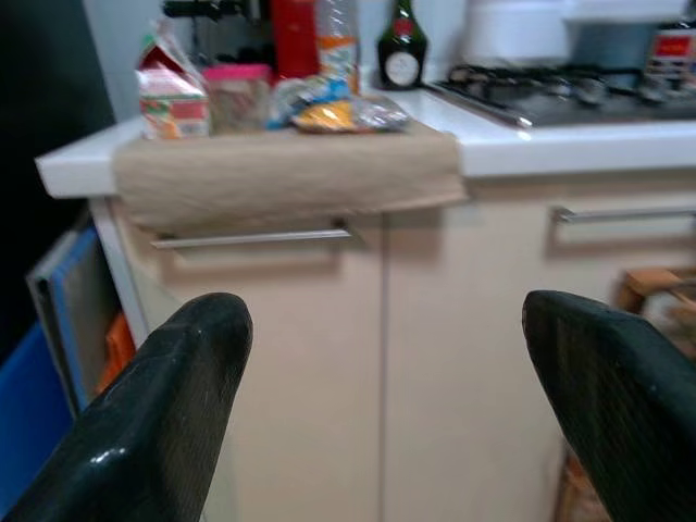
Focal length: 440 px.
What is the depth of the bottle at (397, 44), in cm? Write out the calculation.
Actual size ~ 8.9 cm
Edges: (380, 41), (427, 50)
Apparent size = sqrt((427 - 380)**2 + (50 - 41)**2) = 48 px
Depth = focal length * actual size / apparent size = 440 * 8.9 / 48 = 81.6 cm
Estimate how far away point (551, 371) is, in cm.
8.9
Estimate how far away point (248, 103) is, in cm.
46.5
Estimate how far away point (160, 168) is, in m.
0.41
